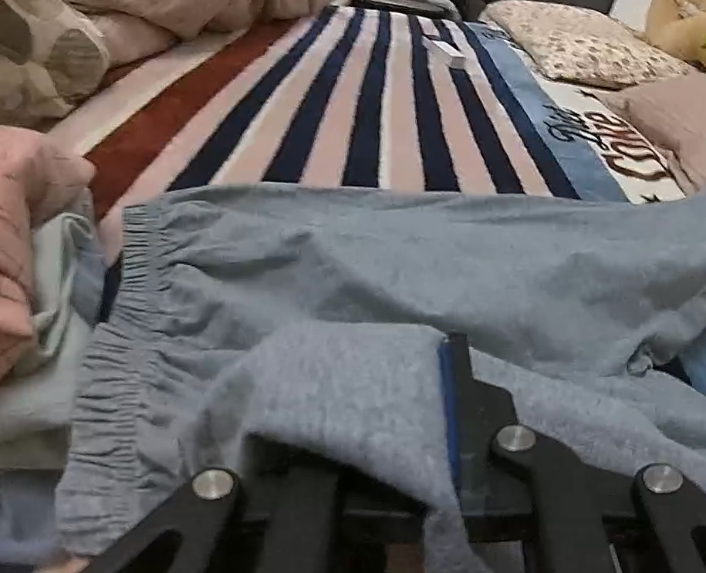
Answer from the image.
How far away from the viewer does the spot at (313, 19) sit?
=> 0.905 m.
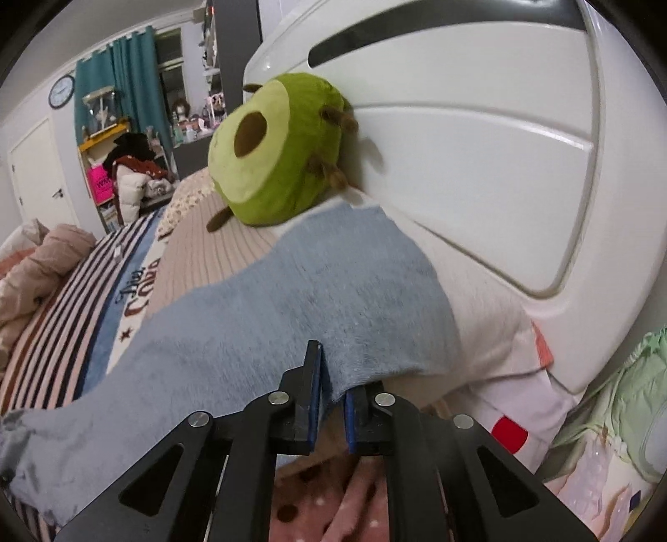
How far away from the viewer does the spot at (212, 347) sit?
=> 0.170 m.
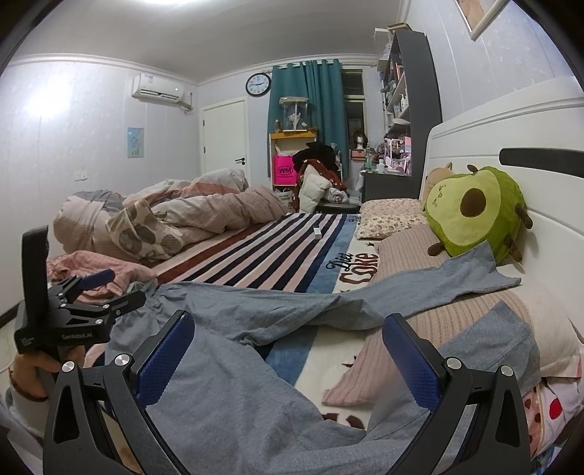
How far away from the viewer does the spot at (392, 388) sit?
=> 0.219 m.
